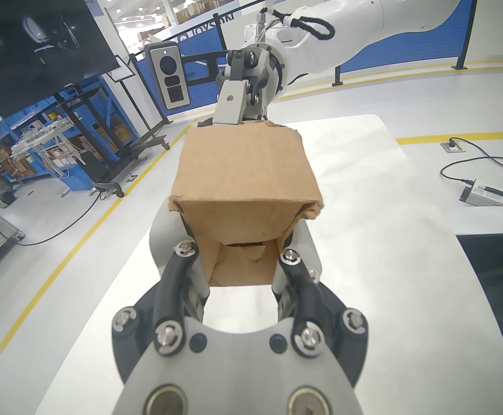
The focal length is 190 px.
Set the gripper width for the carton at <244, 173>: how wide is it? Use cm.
I'd estimate 6.1cm.
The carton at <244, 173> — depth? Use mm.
Looks like 84mm.
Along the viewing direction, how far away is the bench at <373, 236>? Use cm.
I'd estimate 30.7cm.
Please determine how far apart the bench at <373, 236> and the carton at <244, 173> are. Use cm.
Around 31.9cm.
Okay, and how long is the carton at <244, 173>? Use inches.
Estimated 4.0in.
